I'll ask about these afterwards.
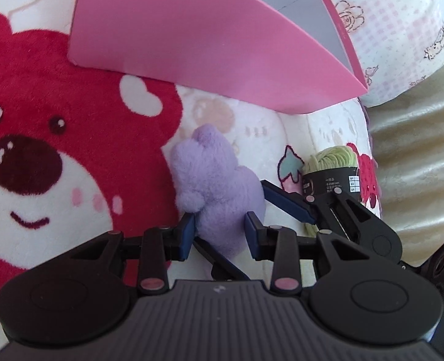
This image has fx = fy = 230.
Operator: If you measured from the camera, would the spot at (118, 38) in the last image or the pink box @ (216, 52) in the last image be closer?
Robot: spot at (118, 38) in the last image
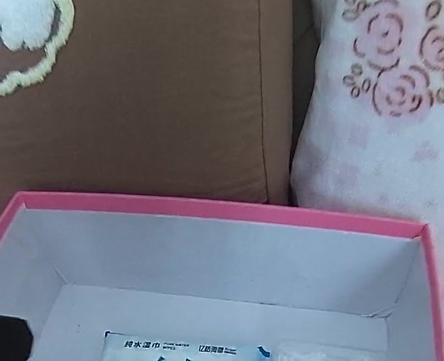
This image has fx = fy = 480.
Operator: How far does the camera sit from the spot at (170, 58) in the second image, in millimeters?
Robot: 291
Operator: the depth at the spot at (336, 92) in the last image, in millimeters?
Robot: 305
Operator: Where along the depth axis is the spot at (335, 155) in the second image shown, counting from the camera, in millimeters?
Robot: 320
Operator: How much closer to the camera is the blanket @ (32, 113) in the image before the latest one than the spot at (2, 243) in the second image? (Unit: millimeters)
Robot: 206
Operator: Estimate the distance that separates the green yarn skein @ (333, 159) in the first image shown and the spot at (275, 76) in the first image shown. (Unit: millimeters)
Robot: 120
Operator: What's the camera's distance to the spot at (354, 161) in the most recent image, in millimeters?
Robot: 310
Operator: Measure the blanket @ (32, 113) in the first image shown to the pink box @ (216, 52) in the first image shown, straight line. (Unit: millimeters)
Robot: 136
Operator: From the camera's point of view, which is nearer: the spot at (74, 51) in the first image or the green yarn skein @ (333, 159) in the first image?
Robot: spot at (74, 51) in the first image
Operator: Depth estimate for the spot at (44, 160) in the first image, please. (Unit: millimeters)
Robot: 113
